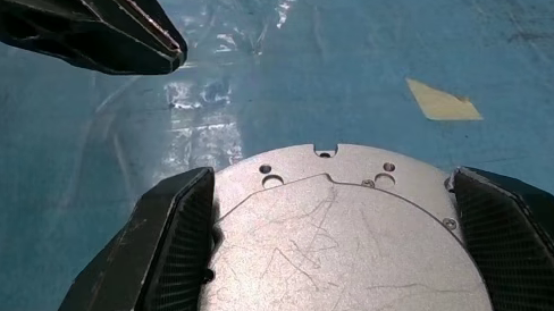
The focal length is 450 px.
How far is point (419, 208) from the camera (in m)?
0.10
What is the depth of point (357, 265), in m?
0.09
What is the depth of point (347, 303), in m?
0.08
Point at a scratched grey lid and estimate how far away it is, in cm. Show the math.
Position in the image: (345, 301)
Edges: (215, 278), (480, 278)
Size in pixels = 480 - 215 = 265 px
Real size ≈ 5.0 cm
Distance from the camera = focal length × real size / size in pixels = 450 × 5.0 / 265 = 8.5 cm
